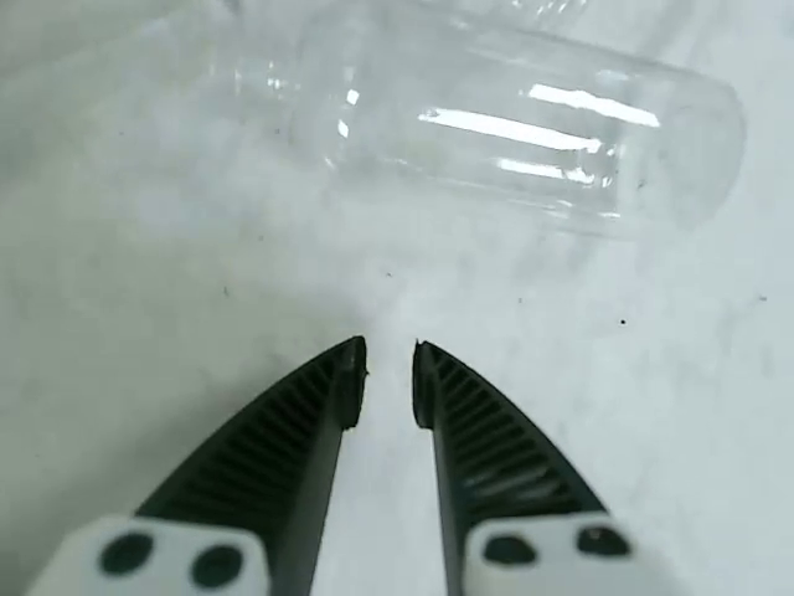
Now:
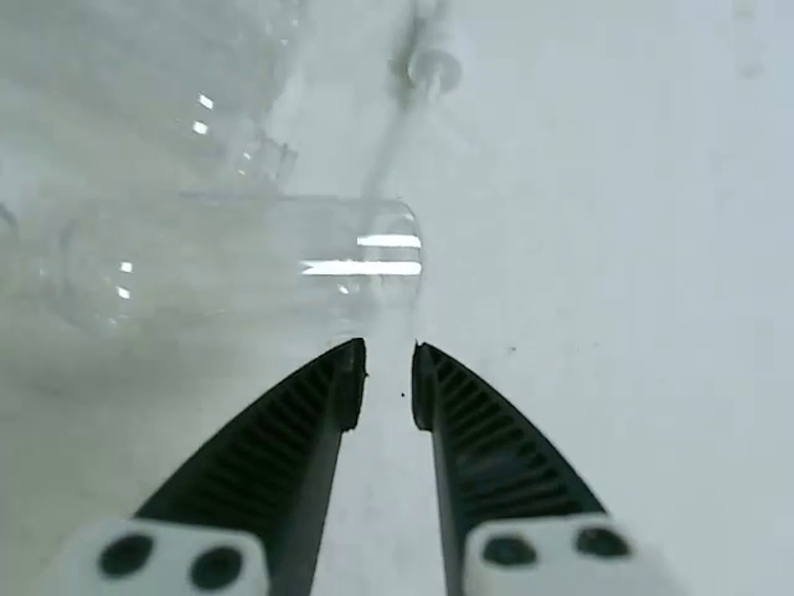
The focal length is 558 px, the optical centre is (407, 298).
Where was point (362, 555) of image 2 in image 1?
hidden
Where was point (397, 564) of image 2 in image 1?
hidden
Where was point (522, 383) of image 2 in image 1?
[776, 330]
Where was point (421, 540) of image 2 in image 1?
[614, 477]
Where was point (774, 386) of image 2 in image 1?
out of view
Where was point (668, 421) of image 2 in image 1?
out of view
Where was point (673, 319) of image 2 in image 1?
out of view
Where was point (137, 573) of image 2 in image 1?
on the gripper
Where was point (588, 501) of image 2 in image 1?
on the gripper
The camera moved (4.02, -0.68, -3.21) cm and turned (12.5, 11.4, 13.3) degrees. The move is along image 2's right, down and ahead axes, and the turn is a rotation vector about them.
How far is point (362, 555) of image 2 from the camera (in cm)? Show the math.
Match in image 1: hidden, so can't triangulate
Estimated depth ≈ 19.2 cm
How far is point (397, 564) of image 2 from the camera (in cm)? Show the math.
Match in image 1: hidden, so can't triangulate
Estimated depth ≈ 19.5 cm
